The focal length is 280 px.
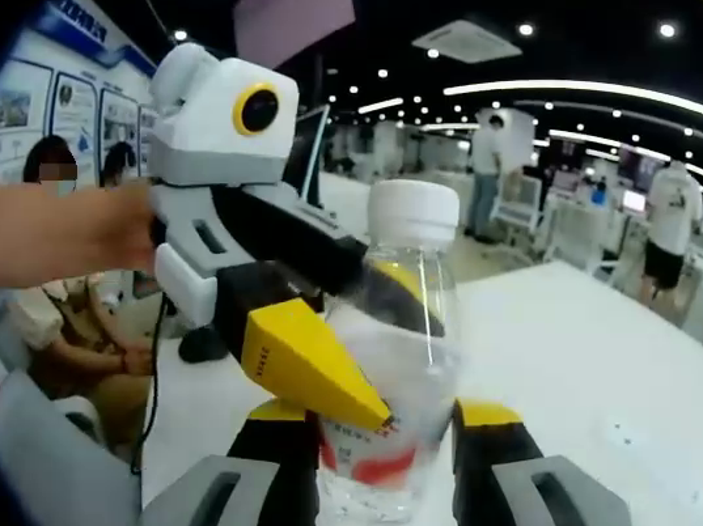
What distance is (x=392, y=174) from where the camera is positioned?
207.63 inches

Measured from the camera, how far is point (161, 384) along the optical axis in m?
0.32

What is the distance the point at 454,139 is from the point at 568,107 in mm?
2477

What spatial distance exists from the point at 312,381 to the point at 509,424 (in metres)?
0.07

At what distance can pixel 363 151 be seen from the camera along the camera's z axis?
5147mm

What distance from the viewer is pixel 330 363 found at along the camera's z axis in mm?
78

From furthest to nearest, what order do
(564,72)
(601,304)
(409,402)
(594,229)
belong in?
(564,72) > (594,229) > (601,304) > (409,402)

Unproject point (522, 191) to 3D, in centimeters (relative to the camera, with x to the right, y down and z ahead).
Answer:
(165.4, -72.8, 228.4)

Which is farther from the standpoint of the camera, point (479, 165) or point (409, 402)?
point (479, 165)

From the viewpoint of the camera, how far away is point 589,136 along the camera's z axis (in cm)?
328.9

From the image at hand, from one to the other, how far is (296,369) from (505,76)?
504.9 cm

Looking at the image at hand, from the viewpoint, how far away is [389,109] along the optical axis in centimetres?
493.1

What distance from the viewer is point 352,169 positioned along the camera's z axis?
522.4cm

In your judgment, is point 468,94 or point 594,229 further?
point 468,94

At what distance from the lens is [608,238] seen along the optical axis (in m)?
2.22

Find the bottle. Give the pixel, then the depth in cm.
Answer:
[403, 347], 7.8 cm

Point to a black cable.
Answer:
(155, 386)

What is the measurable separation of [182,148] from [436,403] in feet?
0.47

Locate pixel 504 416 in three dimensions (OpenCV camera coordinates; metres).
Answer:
(0.051, 0.053, 0.074)
